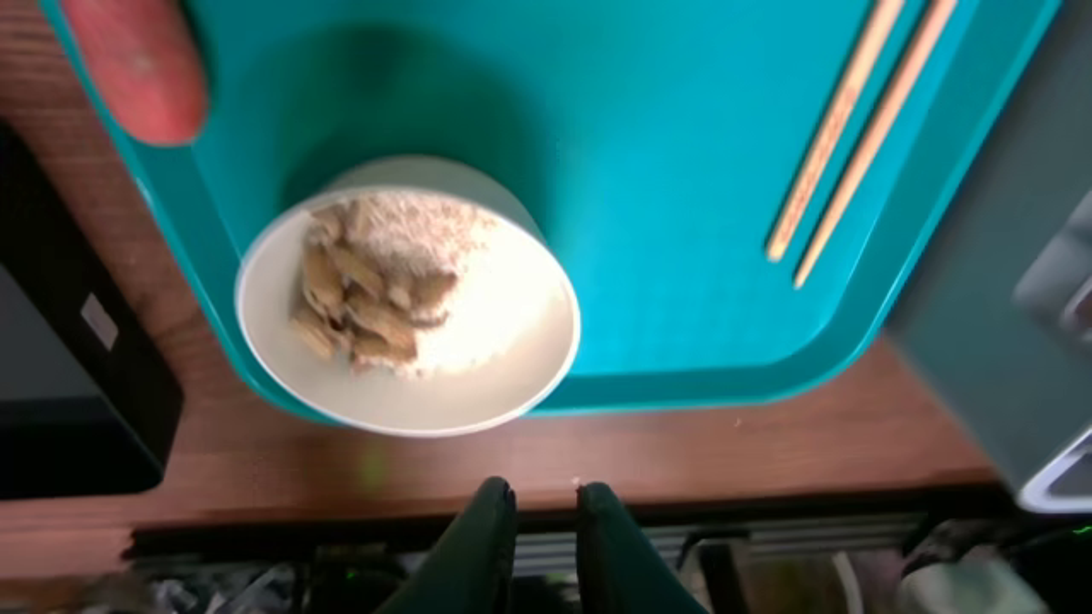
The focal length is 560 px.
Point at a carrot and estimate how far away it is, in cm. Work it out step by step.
Location: (130, 33)
Endpoints: (94, 84), (194, 43)
Span in the image = √((194 - 94)² + (84 - 43)²) = 108 px
Real span ≈ 2.9 cm
Distance = focal length · real span / span in the image = 560 · 2.9 / 108 = 15.0 cm
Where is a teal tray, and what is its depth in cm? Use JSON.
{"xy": [632, 108], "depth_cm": 19.7}
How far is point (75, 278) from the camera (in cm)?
21.0
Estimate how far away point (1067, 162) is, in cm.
18.1
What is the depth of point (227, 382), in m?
0.280
